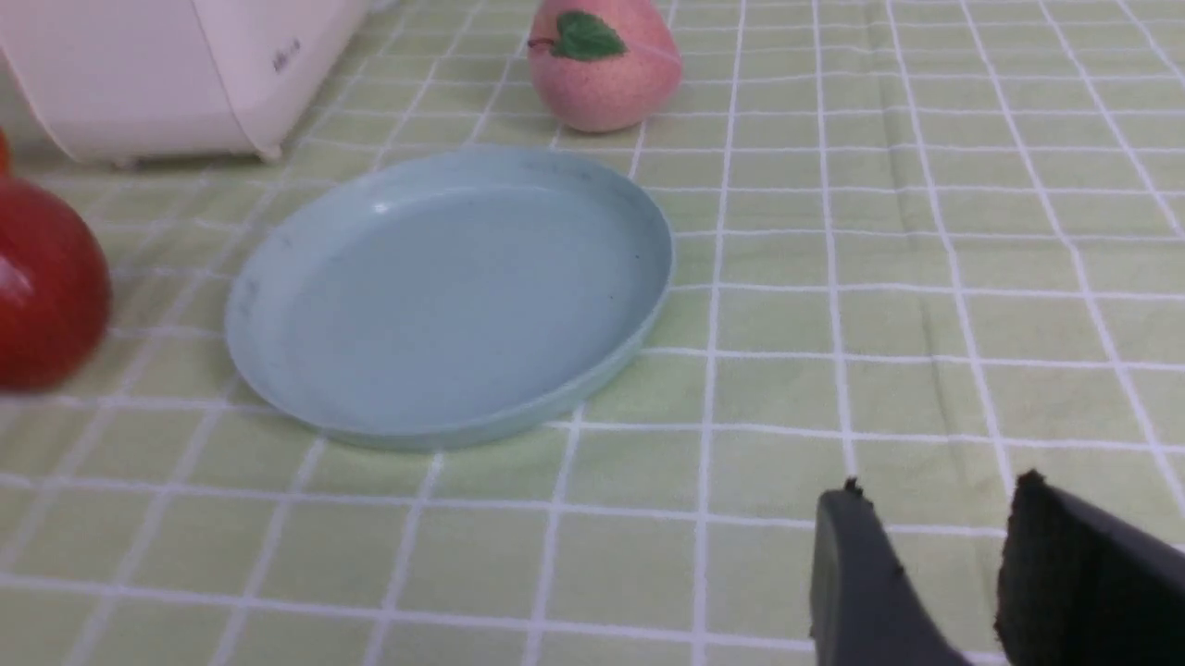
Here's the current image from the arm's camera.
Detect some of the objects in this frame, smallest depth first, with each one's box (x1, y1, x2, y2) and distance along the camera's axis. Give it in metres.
- red apple: [0, 177, 112, 391], 0.328 m
- light blue plate: [225, 147, 675, 450], 0.362 m
- pink peach: [528, 0, 683, 133], 0.415 m
- white plastic container: [0, 0, 370, 166], 0.418 m

